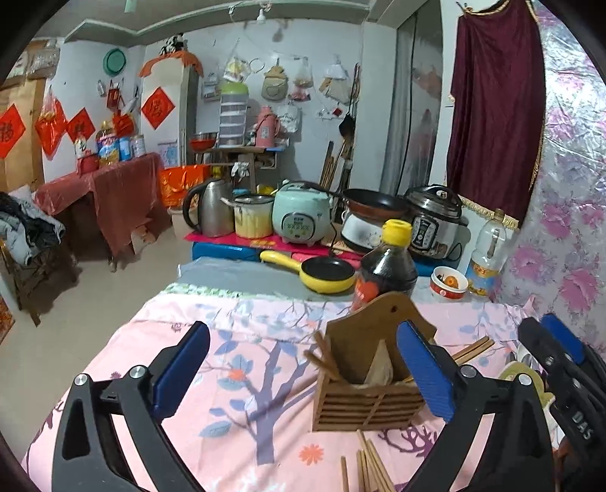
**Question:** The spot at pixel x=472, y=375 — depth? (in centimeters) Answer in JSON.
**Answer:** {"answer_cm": 6.1}

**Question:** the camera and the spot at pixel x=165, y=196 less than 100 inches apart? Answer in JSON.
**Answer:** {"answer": true}

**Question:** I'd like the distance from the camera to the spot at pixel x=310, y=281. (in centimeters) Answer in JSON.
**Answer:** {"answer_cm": 59.5}

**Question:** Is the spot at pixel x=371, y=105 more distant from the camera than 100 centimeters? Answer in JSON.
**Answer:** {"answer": true}

